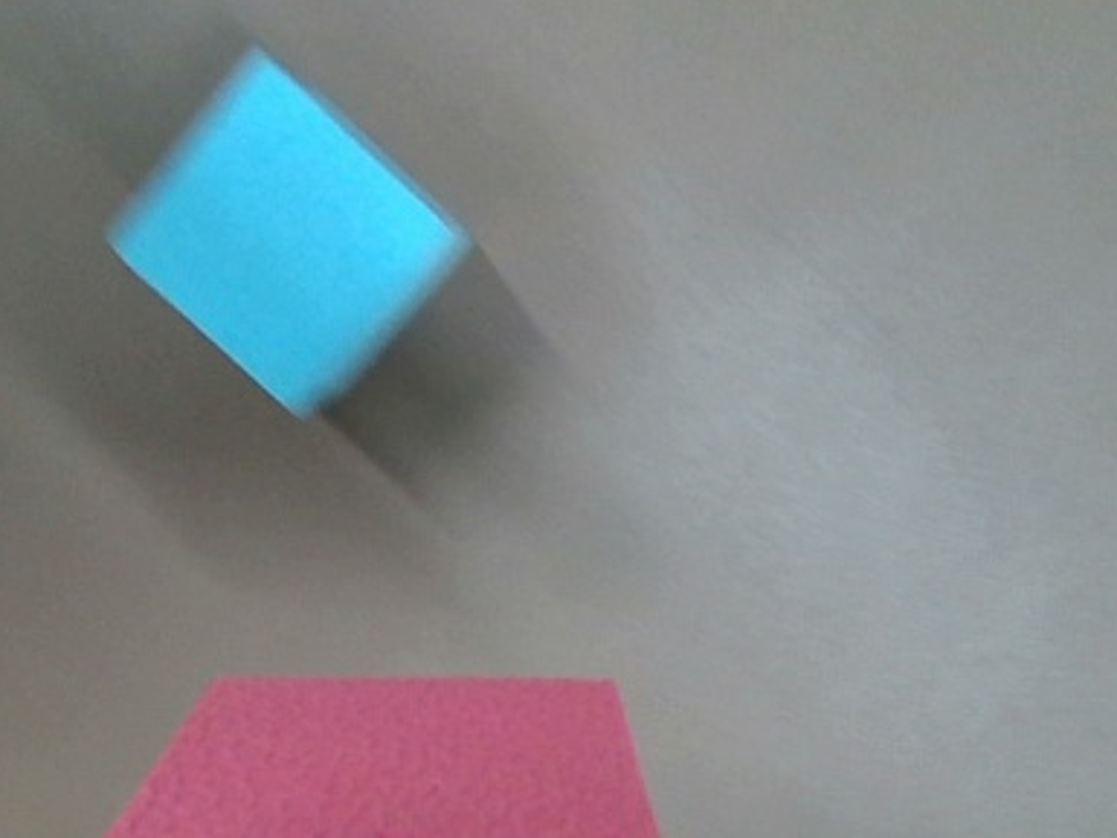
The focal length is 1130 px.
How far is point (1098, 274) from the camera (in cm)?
31.1
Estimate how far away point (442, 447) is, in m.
0.334
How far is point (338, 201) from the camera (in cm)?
26.1
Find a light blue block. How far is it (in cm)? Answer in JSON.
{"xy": [277, 227], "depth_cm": 26.3}
